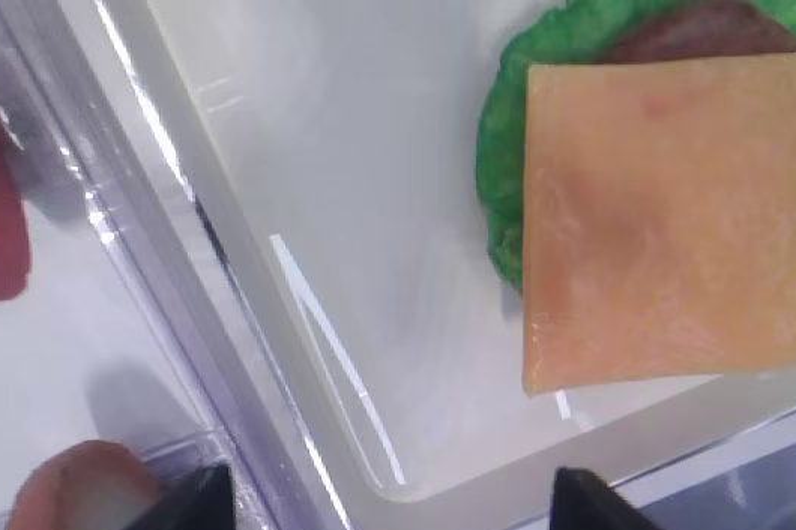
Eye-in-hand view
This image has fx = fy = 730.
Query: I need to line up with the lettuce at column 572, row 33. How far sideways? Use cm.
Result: right 5.2 centimeters
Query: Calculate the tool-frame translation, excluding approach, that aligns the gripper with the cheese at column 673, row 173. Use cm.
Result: right 7.6 centimeters, up 3.6 centimeters
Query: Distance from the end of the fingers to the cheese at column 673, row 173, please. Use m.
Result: 0.127 meters
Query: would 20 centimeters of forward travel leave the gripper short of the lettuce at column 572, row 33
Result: no
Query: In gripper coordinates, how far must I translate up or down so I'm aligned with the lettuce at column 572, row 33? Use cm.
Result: up 7.1 centimeters
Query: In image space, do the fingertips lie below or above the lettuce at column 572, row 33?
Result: below
